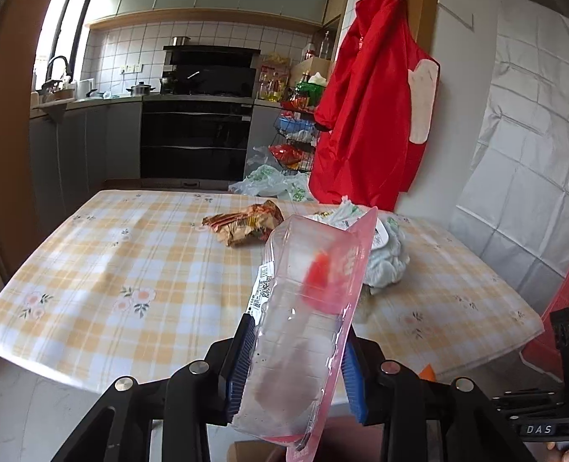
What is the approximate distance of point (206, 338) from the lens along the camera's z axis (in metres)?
0.293

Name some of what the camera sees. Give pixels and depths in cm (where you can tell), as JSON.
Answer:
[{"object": "clear blister pack", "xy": [307, 309]}, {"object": "desk", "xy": [127, 267], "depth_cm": 37.6}]

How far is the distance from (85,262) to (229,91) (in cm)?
221.1

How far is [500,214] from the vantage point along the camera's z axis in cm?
72.0

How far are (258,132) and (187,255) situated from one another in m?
1.699

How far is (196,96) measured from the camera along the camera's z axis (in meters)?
1.706

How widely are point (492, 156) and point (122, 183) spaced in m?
2.433

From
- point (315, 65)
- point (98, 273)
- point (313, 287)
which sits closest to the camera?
point (313, 287)

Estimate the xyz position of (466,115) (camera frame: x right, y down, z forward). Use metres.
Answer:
(0.649, -0.437, 0.692)

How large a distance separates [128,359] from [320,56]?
206.9 centimetres

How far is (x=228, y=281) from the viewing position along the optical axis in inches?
15.72

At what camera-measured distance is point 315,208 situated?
746 millimetres

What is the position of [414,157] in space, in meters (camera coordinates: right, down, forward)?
(0.401, -0.237, 0.708)

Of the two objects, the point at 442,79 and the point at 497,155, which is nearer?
the point at 442,79

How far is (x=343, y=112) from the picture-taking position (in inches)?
27.17

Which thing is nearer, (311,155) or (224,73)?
(311,155)

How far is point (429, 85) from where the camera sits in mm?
593

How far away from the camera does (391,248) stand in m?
0.374
